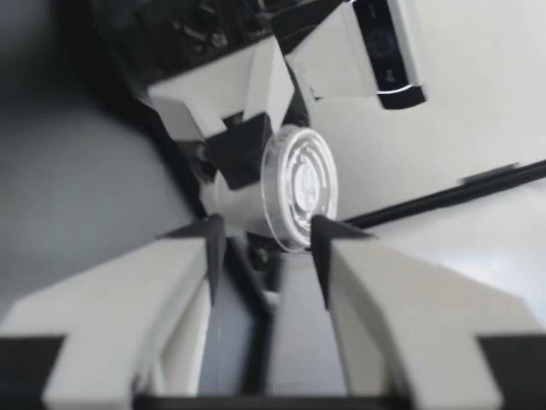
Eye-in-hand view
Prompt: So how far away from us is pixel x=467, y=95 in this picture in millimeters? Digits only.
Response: 775

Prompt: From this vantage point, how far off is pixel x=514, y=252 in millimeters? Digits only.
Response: 757

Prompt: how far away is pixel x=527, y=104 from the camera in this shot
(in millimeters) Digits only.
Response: 760

